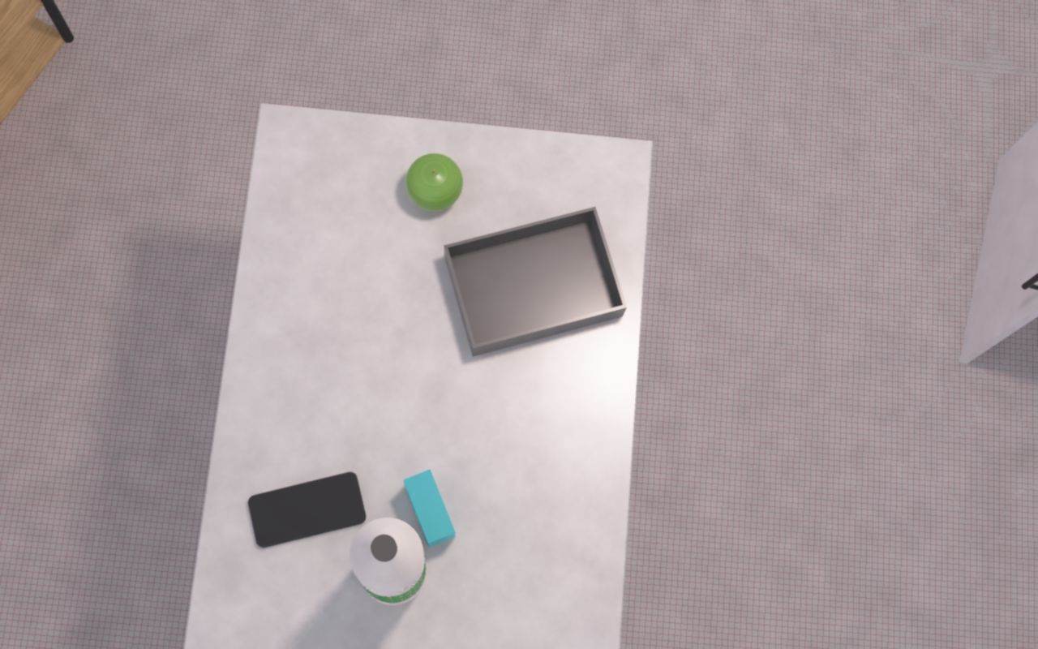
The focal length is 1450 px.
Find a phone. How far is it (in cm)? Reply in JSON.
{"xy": [306, 509], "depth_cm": 196.3}
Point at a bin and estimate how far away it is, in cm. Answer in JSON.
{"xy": [534, 281], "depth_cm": 206.6}
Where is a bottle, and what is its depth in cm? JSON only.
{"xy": [388, 560], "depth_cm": 166.6}
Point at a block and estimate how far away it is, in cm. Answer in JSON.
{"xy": [429, 508], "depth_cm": 192.3}
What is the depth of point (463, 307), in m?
2.002
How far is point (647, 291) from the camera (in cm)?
277.1
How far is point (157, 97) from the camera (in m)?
2.826
